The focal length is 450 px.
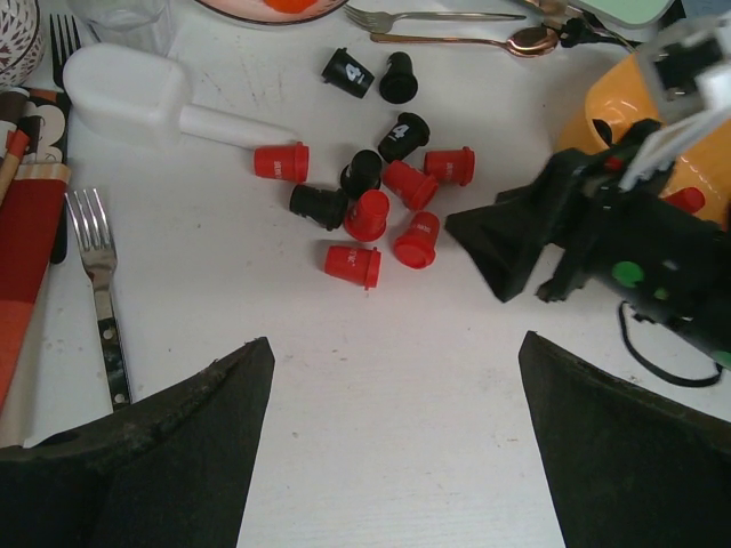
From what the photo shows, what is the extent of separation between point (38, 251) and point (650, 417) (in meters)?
0.370

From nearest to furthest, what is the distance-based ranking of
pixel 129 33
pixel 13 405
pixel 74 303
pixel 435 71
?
pixel 13 405 < pixel 74 303 < pixel 129 33 < pixel 435 71

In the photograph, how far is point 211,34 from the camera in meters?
0.421

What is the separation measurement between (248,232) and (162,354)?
0.117 m

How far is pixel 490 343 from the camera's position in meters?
0.396

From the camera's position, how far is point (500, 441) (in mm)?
373

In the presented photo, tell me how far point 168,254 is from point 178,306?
0.044 meters

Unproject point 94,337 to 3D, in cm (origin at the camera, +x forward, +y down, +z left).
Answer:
(32.8, 4.6, 20.2)

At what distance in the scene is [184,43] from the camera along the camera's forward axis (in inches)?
16.21

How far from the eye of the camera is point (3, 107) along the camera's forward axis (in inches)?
12.87

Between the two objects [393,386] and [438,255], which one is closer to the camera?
[393,386]

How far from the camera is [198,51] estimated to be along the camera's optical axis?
0.413 meters

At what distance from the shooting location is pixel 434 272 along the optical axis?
0.402m

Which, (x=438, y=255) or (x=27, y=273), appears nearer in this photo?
(x=27, y=273)

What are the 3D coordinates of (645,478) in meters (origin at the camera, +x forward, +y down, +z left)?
(0.081, 0.037, -0.051)

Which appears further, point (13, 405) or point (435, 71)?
point (435, 71)

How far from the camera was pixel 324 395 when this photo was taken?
35.3 cm

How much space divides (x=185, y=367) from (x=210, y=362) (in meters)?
0.018

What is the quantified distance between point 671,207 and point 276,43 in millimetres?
369

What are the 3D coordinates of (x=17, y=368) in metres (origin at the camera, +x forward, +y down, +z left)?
(0.297, 0.062, 0.234)

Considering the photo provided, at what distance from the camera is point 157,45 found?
379 mm

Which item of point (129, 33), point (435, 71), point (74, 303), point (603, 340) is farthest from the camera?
point (435, 71)

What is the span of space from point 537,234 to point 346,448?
0.703 feet
